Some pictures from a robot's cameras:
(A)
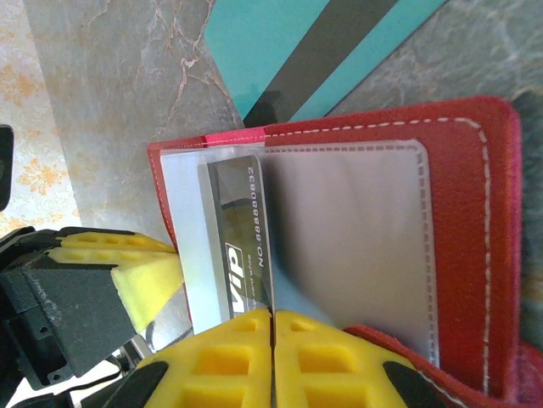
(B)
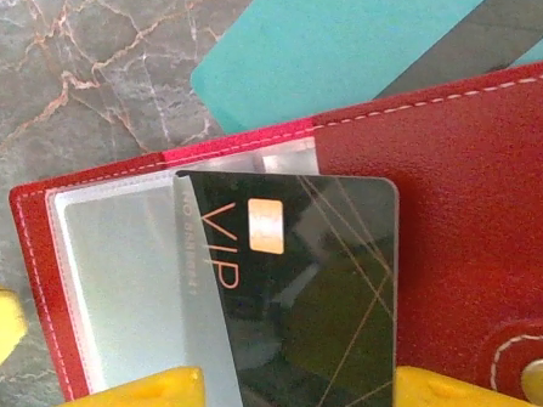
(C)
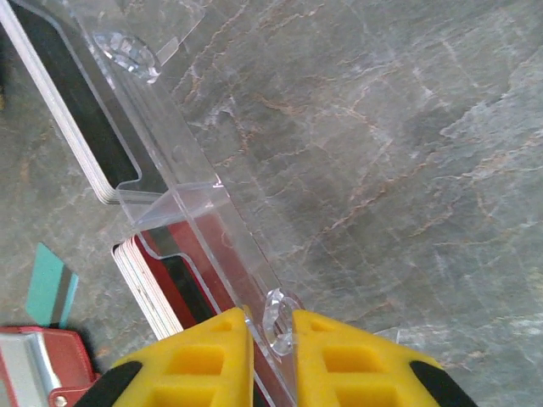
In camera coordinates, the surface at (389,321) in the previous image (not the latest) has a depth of 9 centimetres.
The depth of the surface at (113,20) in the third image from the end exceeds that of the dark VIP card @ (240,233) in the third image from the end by 7 centimetres.
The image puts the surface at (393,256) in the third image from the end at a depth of 7 centimetres.
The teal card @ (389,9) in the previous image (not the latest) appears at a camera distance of 9 centimetres.
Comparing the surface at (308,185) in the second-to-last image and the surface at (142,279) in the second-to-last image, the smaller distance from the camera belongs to the surface at (308,185) in the second-to-last image.
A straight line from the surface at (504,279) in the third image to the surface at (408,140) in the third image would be 8 centimetres long.
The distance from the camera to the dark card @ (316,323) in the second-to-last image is 10 centimetres.
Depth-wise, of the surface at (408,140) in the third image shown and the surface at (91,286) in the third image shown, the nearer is the surface at (408,140) in the third image shown.
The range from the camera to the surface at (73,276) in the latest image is 28 centimetres.
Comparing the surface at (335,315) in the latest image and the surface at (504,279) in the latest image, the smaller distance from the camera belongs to the surface at (504,279) in the latest image.
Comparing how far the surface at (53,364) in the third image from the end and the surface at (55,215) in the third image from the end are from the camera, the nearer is the surface at (53,364) in the third image from the end.
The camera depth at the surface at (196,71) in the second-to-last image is 12 centimetres.
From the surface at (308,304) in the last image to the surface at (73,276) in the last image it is 21 centimetres.
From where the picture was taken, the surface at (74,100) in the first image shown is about 32 centimetres away.
